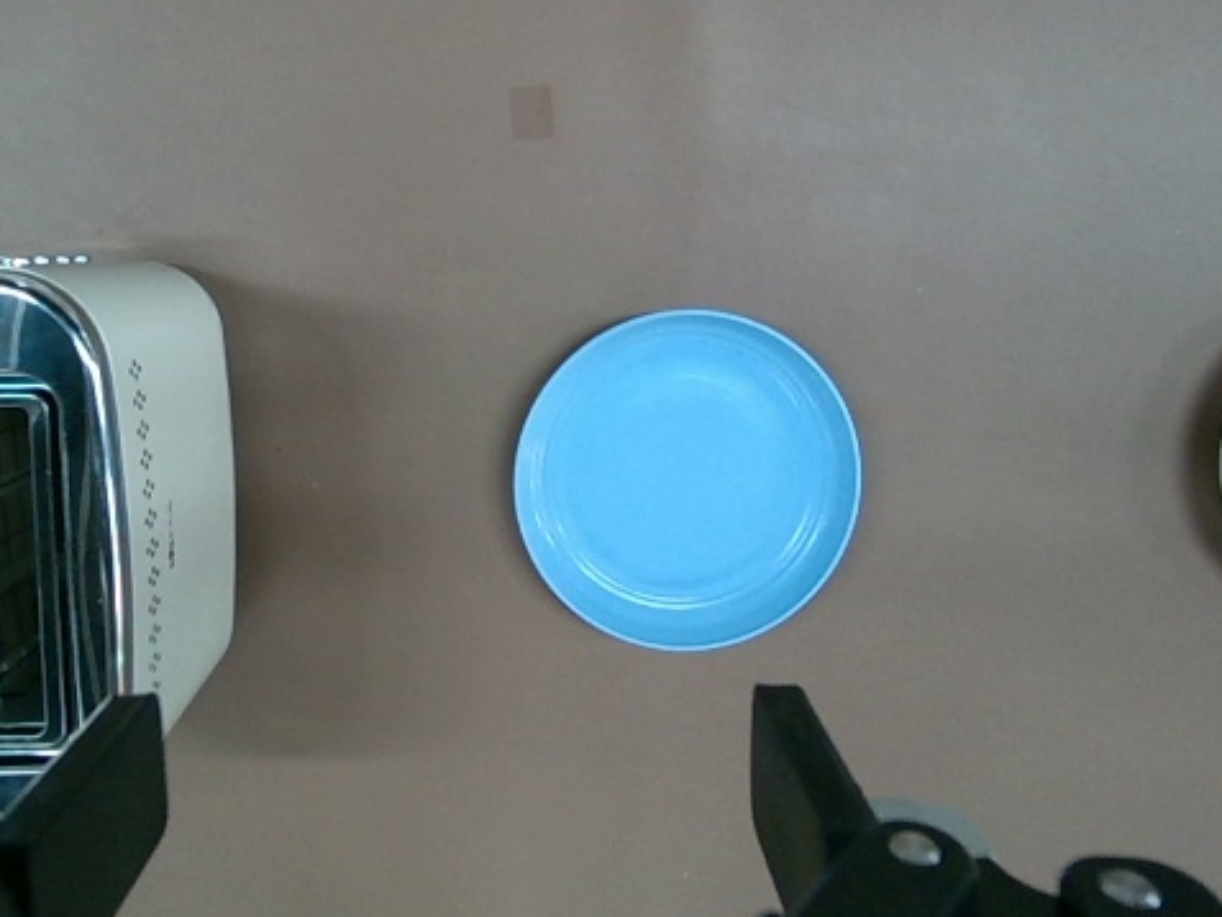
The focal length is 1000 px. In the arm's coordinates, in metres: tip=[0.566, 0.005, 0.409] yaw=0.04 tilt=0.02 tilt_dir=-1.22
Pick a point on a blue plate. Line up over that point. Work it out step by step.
Blue plate: at (687, 464)
Spot straight below the gripper: (506, 366)
Offset right in the image ~ 0.105 m
Offset up in the image ~ -0.060 m
Image right, in the arm's axes = (cos(yaw), sin(yaw)) = (cos(0.04), sin(0.04)) = (0.999, 0.040)
Image up, in the arm's axes = (-sin(yaw), cos(yaw)) = (-0.040, 0.999)
Move = offset right * image right + offset up * image up = 0.105 * (0.999, 0.040) + (-0.060) * (-0.040, 0.999) = (0.107, -0.056) m
Target = tip + move = (0.566, 0.005) + (0.107, -0.056) = (0.673, -0.051) m
Distance to move = sqrt(0.107**2 + (-0.056)**2) = 0.121 m
Lined up before moving (within 0.02 m)? 0.121 >= 0.02, so no
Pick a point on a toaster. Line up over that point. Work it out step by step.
Toaster: at (55, 388)
Spot straight below the gripper: (506, 366)
Offset right in the image ~ -0.175 m
Offset up in the image ~ 0.021 m (measured in the arm's xy plane; from this camera angle, the point appears below the landing spot)
Image right, in the arm's axes = (cos(yaw), sin(yaw)) = (cos(0.04), sin(0.04)) = (0.999, 0.040)
Image up, in the arm's axes = (-sin(yaw), cos(yaw)) = (-0.040, 0.999)
Move = offset right * image right + offset up * image up = -0.175 * (0.999, 0.040) + 0.021 * (-0.040, 0.999) = (-0.176, 0.014) m
Target = tip + move = (0.566, 0.005) + (-0.176, 0.014) = (0.390, 0.019) m
Distance to move = sqrt((-0.176)**2 + 0.014**2) = 0.177 m
Lined up before moving (within 0.02 m)? 0.177 >= 0.02, so no
